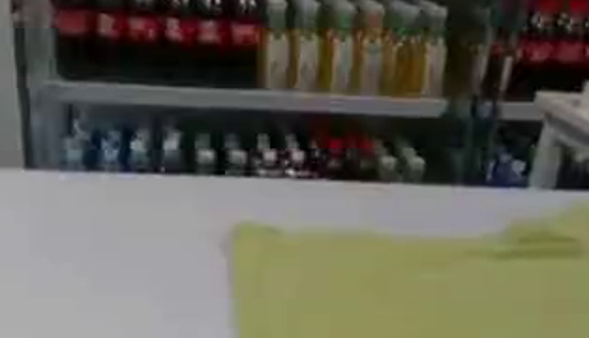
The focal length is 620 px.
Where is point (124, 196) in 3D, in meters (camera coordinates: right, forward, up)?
(-0.171, 0.619, -0.028)

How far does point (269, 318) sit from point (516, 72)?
124.3cm

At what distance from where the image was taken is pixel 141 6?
1.320 m

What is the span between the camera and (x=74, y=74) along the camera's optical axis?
4.402 ft

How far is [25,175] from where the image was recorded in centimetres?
64.2

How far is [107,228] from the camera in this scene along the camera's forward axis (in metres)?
0.547

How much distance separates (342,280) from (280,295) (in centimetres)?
5.8

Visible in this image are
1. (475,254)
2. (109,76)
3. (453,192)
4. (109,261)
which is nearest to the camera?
(109,261)

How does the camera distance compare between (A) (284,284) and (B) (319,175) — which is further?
(B) (319,175)

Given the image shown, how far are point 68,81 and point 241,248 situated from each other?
94.3 cm

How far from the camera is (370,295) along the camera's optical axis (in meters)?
0.471

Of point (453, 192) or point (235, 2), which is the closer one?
point (453, 192)

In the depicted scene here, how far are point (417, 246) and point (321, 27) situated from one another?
0.944m

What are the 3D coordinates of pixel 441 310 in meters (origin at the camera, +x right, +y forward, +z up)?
(0.110, 0.459, -0.106)

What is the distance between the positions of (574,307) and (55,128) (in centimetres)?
125.7

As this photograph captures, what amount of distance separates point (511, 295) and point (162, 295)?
0.275 meters

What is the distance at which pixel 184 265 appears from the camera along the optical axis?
1.631 feet

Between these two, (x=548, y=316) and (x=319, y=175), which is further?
(x=319, y=175)

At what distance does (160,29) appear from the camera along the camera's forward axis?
1.330 m

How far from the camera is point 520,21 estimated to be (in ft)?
4.412

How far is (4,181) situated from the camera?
2.055 ft

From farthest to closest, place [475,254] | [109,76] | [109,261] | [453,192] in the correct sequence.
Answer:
[109,76], [453,192], [475,254], [109,261]

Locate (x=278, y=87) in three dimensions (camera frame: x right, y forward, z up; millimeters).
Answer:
(-37, 1408, 179)
